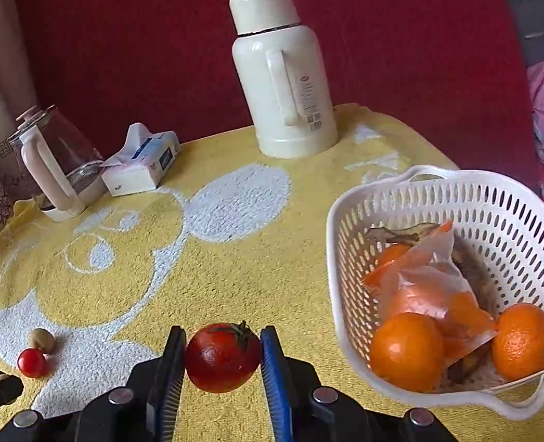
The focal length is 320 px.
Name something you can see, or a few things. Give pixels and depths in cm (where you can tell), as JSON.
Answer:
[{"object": "white basket", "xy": [536, 226]}, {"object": "larger red tomato", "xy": [222, 358], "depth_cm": 10.2}]

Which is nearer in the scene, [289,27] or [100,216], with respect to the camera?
[289,27]

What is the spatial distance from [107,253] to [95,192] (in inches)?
7.71

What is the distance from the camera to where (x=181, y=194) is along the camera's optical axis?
42.6 centimetres

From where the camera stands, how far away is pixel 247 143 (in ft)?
1.697

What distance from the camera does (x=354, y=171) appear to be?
0.382 m

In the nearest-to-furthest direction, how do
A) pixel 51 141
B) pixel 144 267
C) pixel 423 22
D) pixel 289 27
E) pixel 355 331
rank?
pixel 355 331 < pixel 144 267 < pixel 289 27 < pixel 51 141 < pixel 423 22

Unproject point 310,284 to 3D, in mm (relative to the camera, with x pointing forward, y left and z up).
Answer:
(255, -32, -51)

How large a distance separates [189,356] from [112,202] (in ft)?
1.442

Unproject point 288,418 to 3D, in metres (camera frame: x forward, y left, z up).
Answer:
(0.068, -0.006, -0.048)

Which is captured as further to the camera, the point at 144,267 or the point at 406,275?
the point at 144,267

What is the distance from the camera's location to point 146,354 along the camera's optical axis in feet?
0.740

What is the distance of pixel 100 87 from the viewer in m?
0.934

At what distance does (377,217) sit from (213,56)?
34.00 inches

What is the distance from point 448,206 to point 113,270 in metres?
0.339

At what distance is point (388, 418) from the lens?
72 mm

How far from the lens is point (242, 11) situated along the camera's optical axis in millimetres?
356

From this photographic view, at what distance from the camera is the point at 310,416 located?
0.071 metres
